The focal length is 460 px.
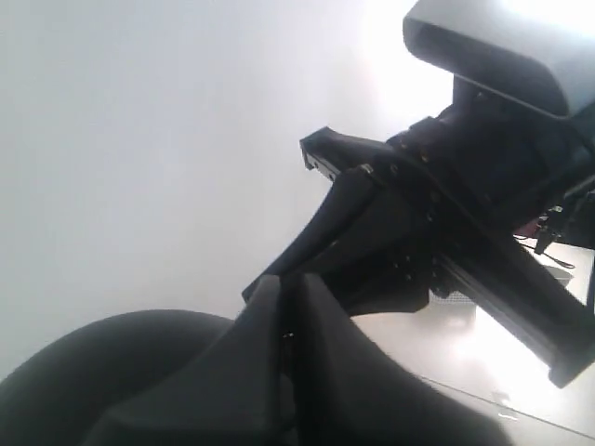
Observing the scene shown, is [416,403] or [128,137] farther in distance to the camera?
[128,137]

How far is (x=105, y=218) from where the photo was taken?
1.915 feet

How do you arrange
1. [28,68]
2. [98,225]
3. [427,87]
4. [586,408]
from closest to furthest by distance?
[28,68] → [98,225] → [586,408] → [427,87]

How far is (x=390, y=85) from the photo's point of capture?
1104mm

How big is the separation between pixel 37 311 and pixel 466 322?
0.878 meters

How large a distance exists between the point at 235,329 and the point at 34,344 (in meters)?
0.567

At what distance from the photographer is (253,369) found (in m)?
0.071

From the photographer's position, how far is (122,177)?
1.932ft

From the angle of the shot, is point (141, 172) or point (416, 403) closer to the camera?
point (416, 403)

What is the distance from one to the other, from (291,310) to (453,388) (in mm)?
815

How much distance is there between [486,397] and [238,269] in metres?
0.481

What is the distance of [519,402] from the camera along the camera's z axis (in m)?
0.783

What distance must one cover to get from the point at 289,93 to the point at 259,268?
1.066 feet

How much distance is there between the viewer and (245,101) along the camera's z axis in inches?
29.09

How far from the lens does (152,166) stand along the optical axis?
24.47 inches

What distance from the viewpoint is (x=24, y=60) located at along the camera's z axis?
478 millimetres

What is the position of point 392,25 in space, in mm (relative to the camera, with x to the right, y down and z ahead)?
(225, -411, 1068)

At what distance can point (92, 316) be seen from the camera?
0.599 m

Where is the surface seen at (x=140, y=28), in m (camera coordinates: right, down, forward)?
(-0.191, -0.215, 0.569)

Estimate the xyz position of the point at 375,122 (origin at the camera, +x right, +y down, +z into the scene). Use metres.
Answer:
(0.189, -0.191, 1.087)

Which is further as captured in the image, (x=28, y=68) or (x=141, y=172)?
(x=141, y=172)

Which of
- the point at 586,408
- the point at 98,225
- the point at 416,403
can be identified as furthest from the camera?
the point at 586,408

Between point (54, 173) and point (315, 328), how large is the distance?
1.701 ft
